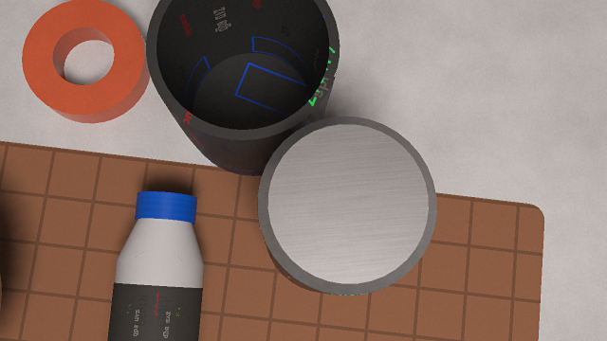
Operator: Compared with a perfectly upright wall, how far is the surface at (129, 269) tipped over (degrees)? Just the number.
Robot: 58
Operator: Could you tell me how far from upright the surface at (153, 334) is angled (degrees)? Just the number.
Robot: 81
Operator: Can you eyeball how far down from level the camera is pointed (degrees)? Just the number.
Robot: 80
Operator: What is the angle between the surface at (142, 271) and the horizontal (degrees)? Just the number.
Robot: 12
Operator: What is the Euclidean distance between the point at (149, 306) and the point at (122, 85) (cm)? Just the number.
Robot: 11.8
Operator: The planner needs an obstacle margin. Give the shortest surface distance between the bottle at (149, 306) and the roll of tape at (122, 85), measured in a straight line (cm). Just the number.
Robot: 4.8
